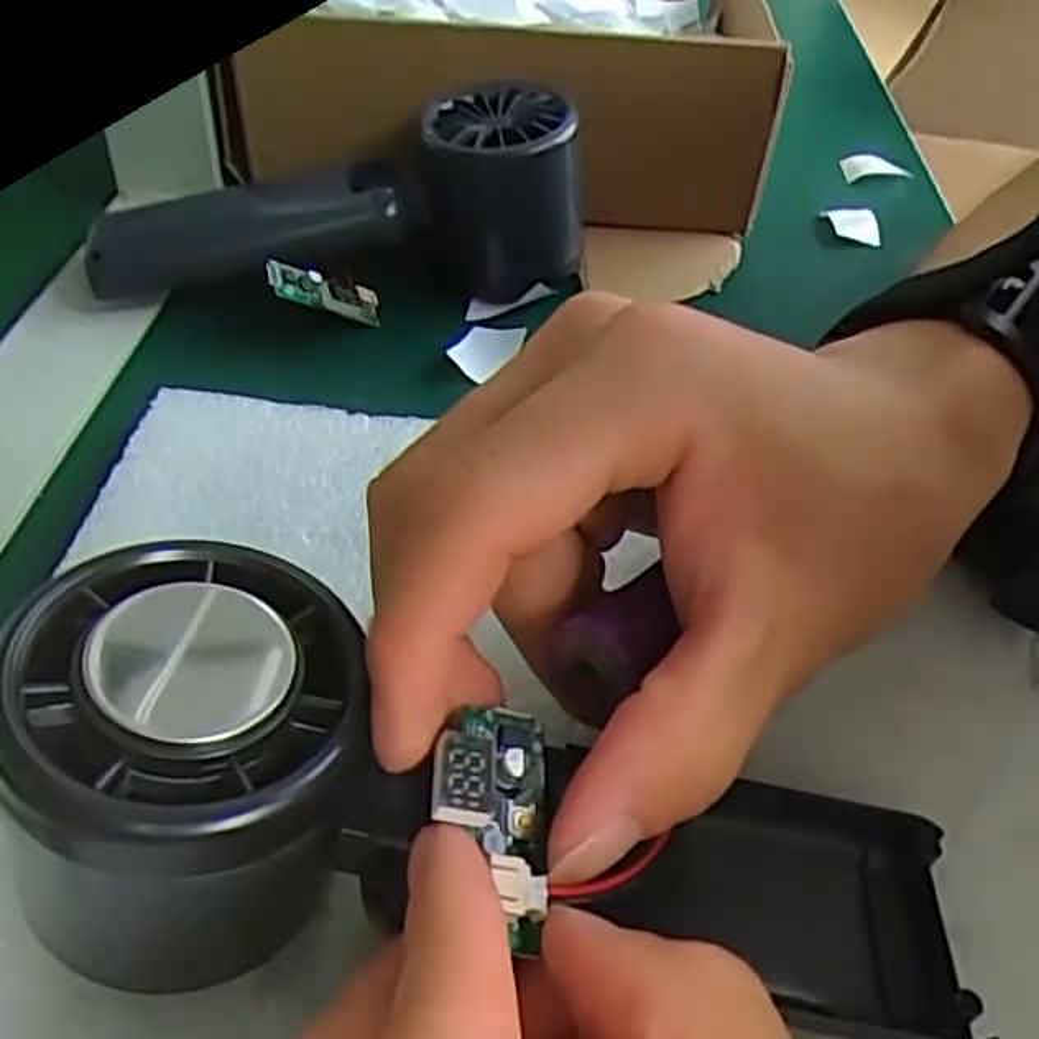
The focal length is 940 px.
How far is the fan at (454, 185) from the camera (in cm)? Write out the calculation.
Edges: (93, 223), (582, 220)
Actual size ≈ 16.8 cm
Size in the image = sqrt((582 - 93)^2 + (223 - 220)^2) = 489 px
Depth = focal length * actual size / size in the image = 940 * 16.8 / 489 = 32.3 cm
